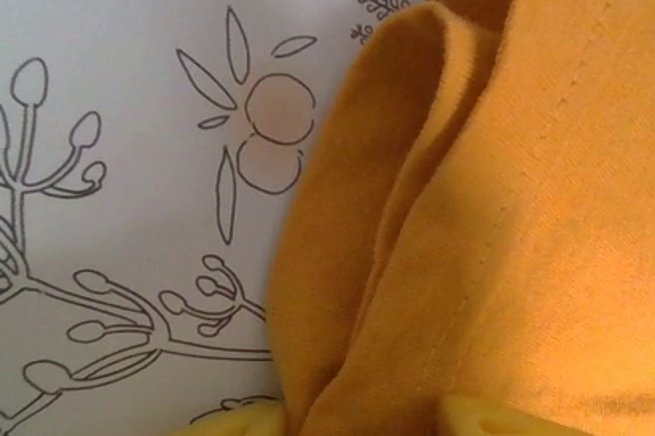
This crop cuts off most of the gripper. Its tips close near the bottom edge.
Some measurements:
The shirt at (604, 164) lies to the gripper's right.
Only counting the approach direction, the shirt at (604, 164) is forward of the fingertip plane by 18 millimetres.
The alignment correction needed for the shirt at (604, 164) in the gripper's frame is 37 millimetres right and 35 millimetres up.
